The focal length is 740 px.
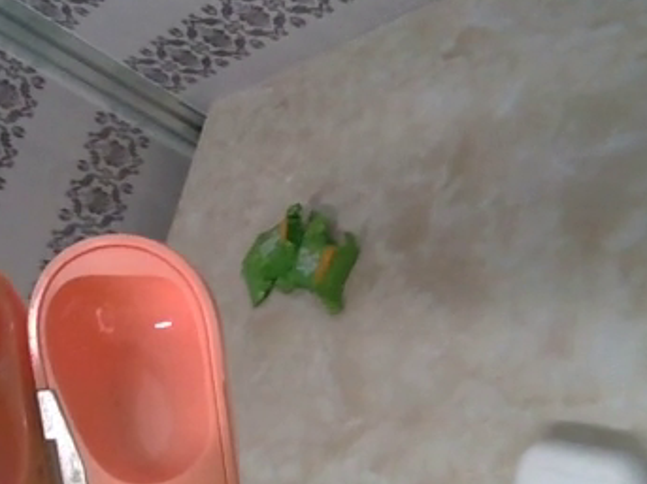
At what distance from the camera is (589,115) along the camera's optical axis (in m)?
0.445

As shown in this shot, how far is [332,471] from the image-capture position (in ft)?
1.541

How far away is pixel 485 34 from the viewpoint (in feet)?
1.782

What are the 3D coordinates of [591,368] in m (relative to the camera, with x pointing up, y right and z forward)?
(-0.063, 0.130, 0.375)

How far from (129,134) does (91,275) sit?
0.791 m

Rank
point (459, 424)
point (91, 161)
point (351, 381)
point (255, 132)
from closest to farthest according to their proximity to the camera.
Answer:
point (459, 424) < point (351, 381) < point (255, 132) < point (91, 161)

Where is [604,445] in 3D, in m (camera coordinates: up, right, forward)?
(-0.095, 0.130, 0.354)

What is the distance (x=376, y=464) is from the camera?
1.465 feet

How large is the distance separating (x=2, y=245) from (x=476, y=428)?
0.530 m

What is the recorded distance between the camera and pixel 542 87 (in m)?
0.482

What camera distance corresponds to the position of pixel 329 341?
527 millimetres

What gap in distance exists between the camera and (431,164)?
0.528 meters

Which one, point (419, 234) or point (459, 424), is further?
point (419, 234)

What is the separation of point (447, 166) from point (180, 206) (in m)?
0.374

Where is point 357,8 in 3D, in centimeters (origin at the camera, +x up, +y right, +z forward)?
(19.1, 2.6, 63.6)

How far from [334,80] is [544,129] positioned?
0.811 feet

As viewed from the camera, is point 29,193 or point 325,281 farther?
point 29,193

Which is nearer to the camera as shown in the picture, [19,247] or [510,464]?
[510,464]

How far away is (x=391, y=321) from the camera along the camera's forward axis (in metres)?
0.490

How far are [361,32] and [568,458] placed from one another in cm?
43.3

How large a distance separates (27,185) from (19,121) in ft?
0.219

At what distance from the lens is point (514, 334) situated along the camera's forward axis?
0.417 m

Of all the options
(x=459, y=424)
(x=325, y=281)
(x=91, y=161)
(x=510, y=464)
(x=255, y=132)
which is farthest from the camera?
(x=91, y=161)
